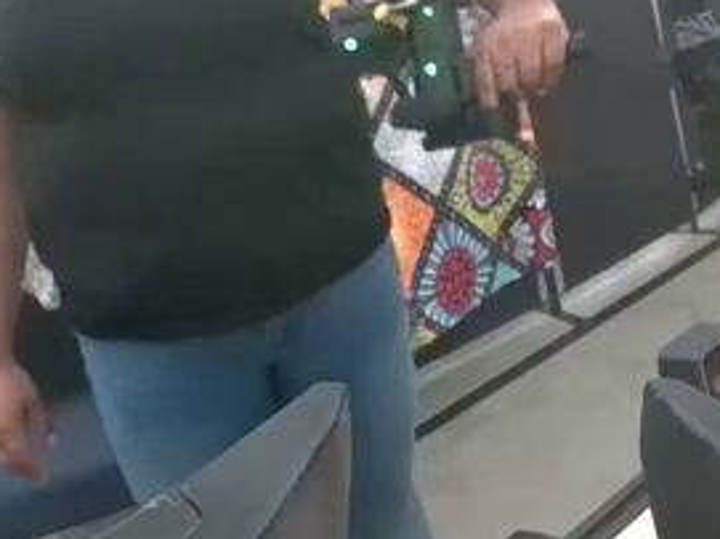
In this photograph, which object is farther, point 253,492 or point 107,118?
point 107,118

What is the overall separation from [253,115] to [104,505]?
0.85m

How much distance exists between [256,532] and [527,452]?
216.4 cm

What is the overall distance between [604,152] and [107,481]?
2.16 metres

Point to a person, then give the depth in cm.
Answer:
[205, 128], 80.8 cm

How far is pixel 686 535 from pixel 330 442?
0.130ft

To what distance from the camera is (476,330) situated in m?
2.75

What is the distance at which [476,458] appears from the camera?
2194 millimetres

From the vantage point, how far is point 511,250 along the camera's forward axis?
278.8cm

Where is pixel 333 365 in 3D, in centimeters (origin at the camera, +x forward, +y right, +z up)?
(93.4, -2.7, -10.3)

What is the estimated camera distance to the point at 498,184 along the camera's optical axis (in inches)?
106.80

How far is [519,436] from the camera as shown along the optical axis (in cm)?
222.5

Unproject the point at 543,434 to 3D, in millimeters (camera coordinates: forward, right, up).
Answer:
(2206, 477, -425)

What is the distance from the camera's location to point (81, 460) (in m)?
1.43

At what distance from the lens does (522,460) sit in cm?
212.3

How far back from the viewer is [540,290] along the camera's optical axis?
2.88 m
